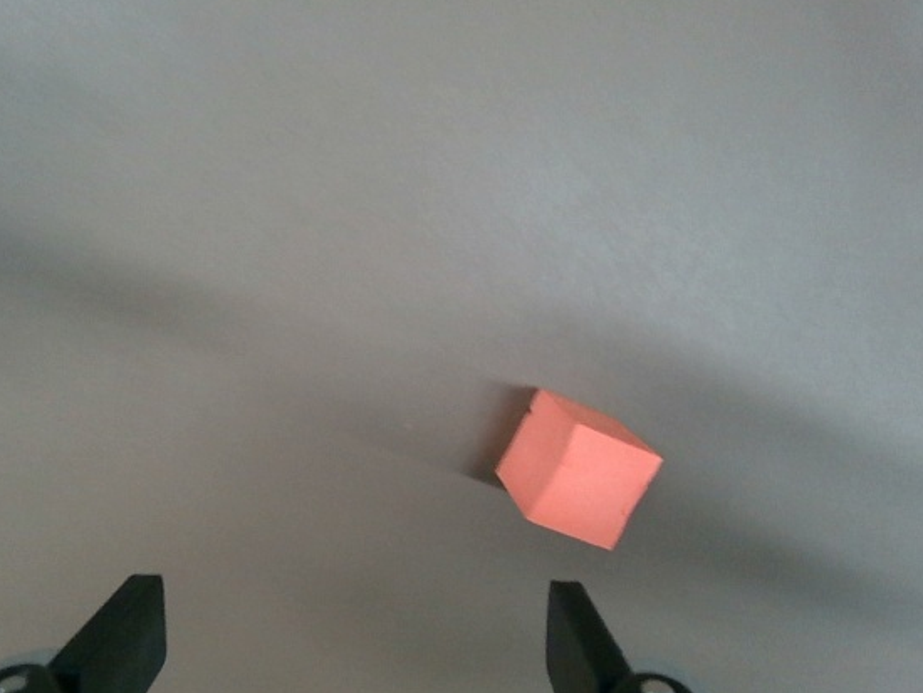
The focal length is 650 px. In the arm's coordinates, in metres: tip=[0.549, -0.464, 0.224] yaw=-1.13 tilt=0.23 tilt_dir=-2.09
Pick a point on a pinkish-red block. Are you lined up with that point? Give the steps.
Pinkish-red block: pixel (578, 472)
Spot straight below the gripper: (327, 373)
Gap right in the picture ≈ 0.130 m
Gap up in the picture ≈ -0.046 m
Picture right, in the arm's axes = (cos(yaw), sin(yaw)) = (cos(-1.13), sin(-1.13)) = (0.427, -0.904)
Picture up, in the arm's axes = (-sin(yaw), cos(yaw)) = (0.904, 0.427)
Move = gap right · picture right + gap up · picture up = 0.130 · (0.427, -0.904) + (-0.046) · (0.904, 0.427) = (0.014, -0.137) m
Goal = tip + move = (0.549, -0.464) + (0.014, -0.137) = (0.563, -0.601) m
Distance to move = √(0.014² + (-0.137)²) = 0.138 m
Lined up (within 0.02 m)? 0.138 ≥ 0.02, so no
